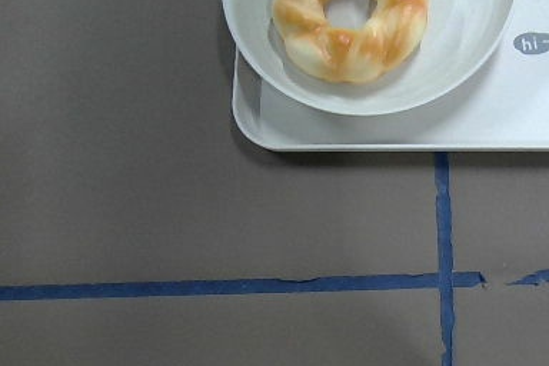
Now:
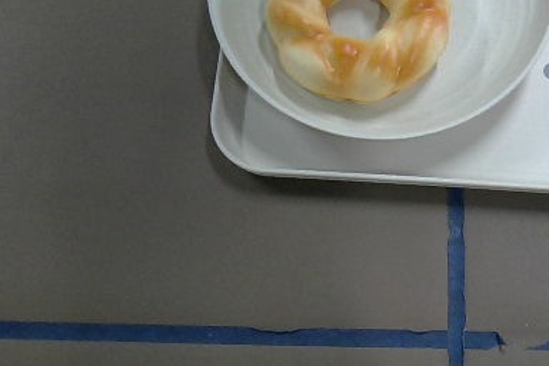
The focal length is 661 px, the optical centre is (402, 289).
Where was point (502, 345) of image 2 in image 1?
[484, 282]
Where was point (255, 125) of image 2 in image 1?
[269, 108]
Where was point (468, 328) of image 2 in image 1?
[455, 269]
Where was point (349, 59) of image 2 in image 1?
[343, 47]
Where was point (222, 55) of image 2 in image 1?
[237, 50]
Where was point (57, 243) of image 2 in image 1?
[115, 218]
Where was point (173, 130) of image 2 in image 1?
[202, 117]
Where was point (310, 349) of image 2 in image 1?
[326, 294]
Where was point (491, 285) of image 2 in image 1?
[473, 232]
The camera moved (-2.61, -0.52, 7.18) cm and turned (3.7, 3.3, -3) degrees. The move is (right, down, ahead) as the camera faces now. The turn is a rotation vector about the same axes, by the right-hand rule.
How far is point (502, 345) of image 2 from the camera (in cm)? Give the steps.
Match in image 1: (484, 282)
Lens distortion: small
With the camera's turn undone = (484, 282) rotated by (-3.7, -3.3, 3) degrees = (445, 328)
Shift in x = 445 - 502 = -57 px
Pixels from centre = 445 - 402 = 43 px
Depth = (focal length * move right - pixels from centre * move ahead) / shift = (661 * (-2.61) - 43 * 7.18) / (-57) = (-1725.21 - 308.74) / (-57) = -2033.95 / (-57) = 35.7 cm
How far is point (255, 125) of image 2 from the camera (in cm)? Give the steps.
Match in image 1: (269, 108)
Lens distortion: small
With the camera's turn undone = (269, 108) rotated by (-3.7, -3.3, 3) degrees = (240, 143)
Shift in y = 143 - 125 = 18 px
Pixels from centre = 143 - 289 = -146 px
Depth = (focal length * move down - pixels from centre * move ahead) / shift = (661 * (-0.52) - (-146) * 7.18) / 18 = (-343.72 - (-1048.28)) / 18 = 704.56 / 18 = 39.1 cm
